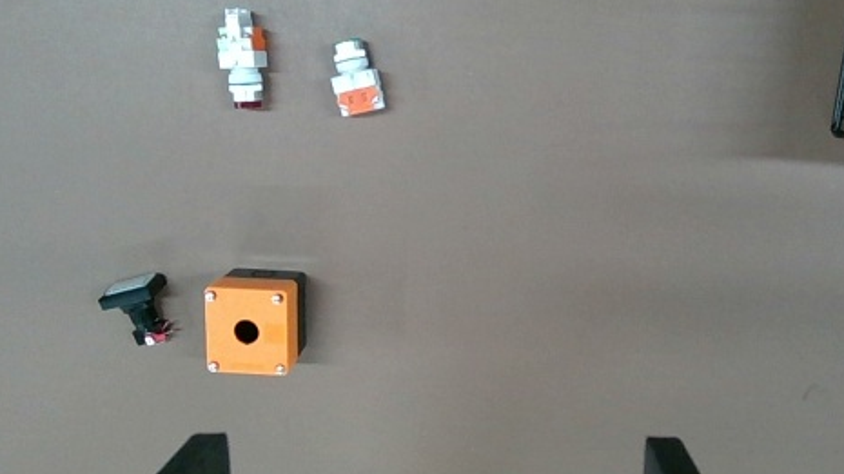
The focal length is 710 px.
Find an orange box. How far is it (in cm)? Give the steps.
Location: (255, 307)
Edge pixels: (206, 320), (304, 323)
Size in the image = √((304 - 206)² + (323 - 320)²) = 98 px
Actual size ≈ 8.3 cm
Distance = focal length · actual size / size in the image = 710 · 8.3 / 98 = 60.1 cm
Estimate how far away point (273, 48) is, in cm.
62.1
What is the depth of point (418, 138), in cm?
63.3
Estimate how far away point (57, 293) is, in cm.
66.5
